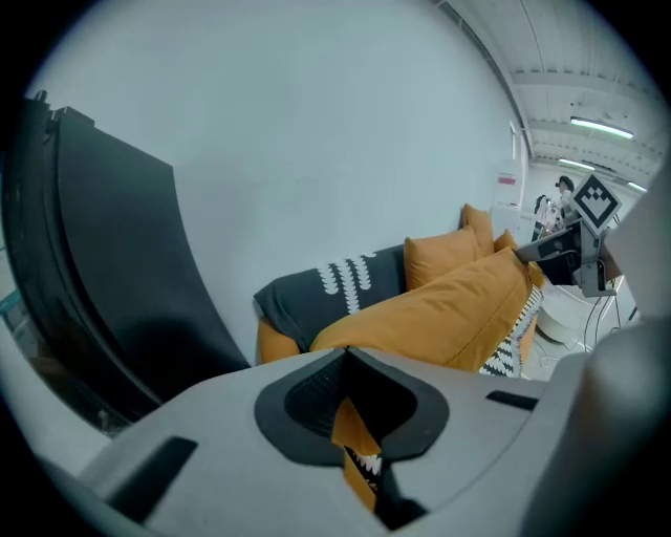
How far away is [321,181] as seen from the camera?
45.4 centimetres

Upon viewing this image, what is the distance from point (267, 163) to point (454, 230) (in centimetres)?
114.9

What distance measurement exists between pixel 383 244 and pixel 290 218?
0.388 meters

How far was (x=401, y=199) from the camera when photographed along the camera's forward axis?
2.055ft

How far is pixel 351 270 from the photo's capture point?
54.2 centimetres

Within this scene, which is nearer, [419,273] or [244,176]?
[244,176]

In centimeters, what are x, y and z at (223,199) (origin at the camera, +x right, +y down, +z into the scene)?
(-30.4, -18.2, 34.3)

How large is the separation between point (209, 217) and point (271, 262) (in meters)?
0.216

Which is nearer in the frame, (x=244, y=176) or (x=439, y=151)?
(x=244, y=176)

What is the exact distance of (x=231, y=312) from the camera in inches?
17.37

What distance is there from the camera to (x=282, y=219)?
1.441 feet

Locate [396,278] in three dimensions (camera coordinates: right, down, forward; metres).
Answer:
(0.236, 0.039, 0.629)

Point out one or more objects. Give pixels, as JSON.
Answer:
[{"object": "cushion", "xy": [451, 310]}]

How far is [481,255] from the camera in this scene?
839 mm

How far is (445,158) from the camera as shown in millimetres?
686

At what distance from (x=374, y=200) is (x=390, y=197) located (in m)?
0.085

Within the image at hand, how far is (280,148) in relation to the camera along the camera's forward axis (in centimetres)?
36.1
